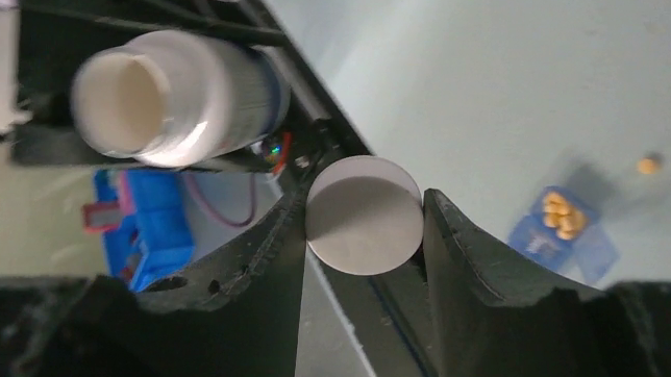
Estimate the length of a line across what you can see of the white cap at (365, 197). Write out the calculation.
Real size ≈ 3.8 cm
Endpoints: (365, 155), (365, 275)
Apparent size = 275 - 155 = 120 px
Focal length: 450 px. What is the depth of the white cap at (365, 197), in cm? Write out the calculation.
Distance from the camera = focal length · real size / apparent size = 450 · 3.8 / 120 = 14.2 cm
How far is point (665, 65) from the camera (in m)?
0.29
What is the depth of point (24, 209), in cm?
161.3
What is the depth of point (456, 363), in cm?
8.5
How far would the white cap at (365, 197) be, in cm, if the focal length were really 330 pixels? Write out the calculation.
Distance from the camera = focal length · real size / apparent size = 330 · 3.8 / 120 = 10.4 cm
